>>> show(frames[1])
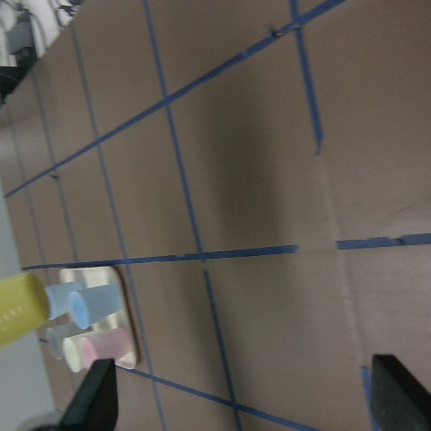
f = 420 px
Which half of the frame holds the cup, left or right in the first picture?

left

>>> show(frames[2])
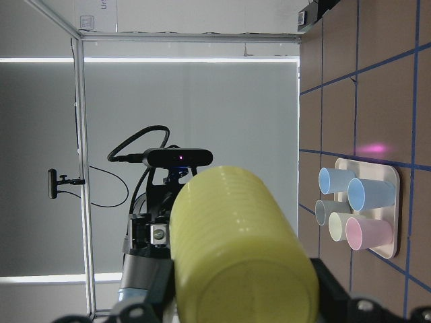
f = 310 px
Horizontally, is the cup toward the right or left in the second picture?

right

